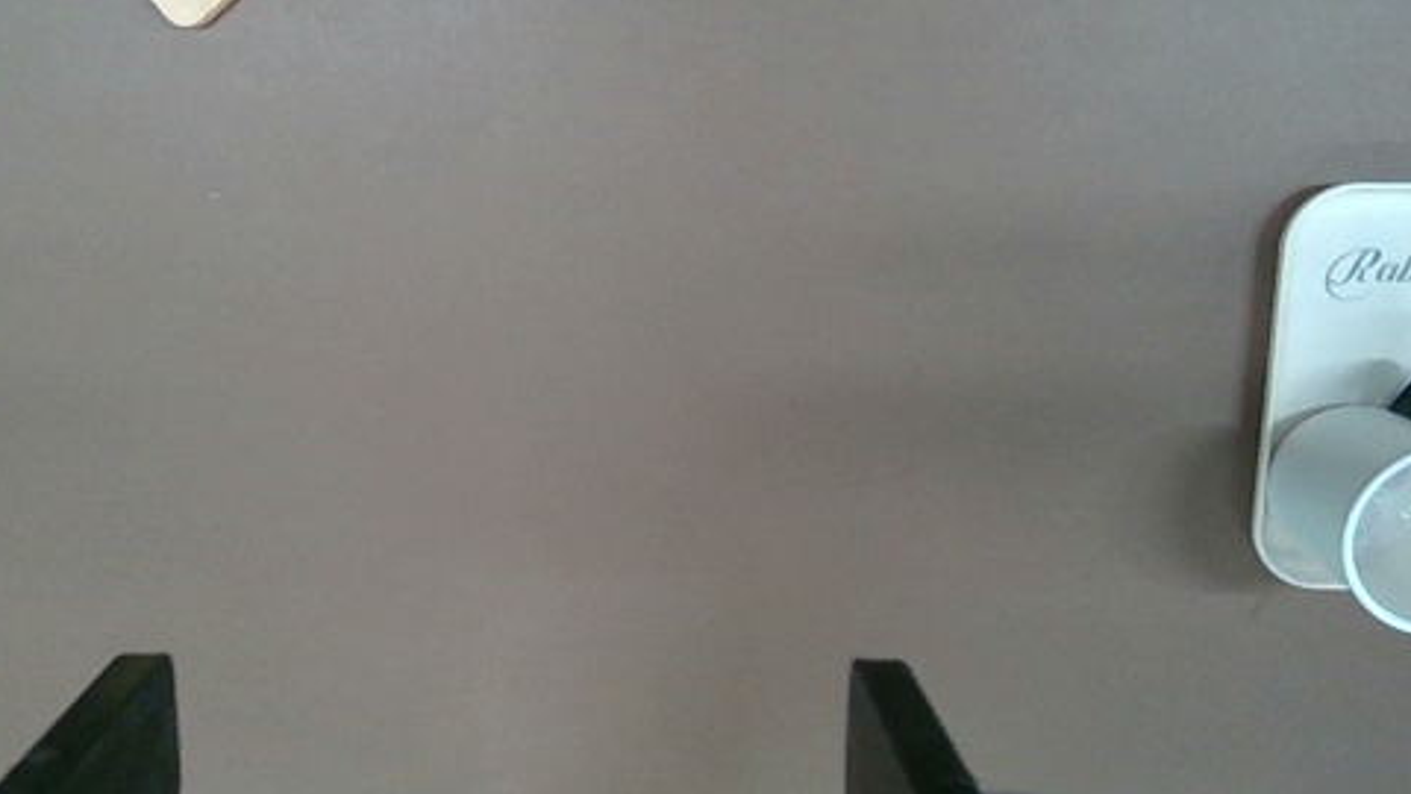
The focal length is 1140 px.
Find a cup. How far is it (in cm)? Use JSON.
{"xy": [1406, 551], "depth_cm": 60.9}
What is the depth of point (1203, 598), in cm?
63.2
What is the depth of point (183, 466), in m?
0.662
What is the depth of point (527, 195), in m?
0.621
